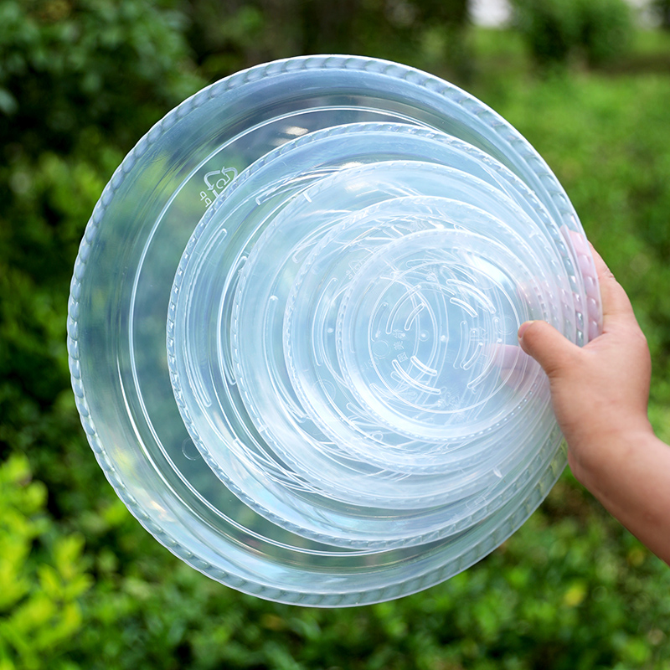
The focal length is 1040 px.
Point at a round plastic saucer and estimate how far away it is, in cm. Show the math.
Pixel: (328, 328)
Edges: (295, 600), (362, 60)
Apparent size = sqrt((362 - 295)**2 + (600 - 60)**2) = 544 px
Real size ~ 34.5 cm
Depth = focal length * real size / apparent size = 1040 * 34.5 / 544 = 66.0 cm
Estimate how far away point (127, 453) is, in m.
0.666
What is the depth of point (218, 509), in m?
0.670
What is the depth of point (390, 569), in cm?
63.8
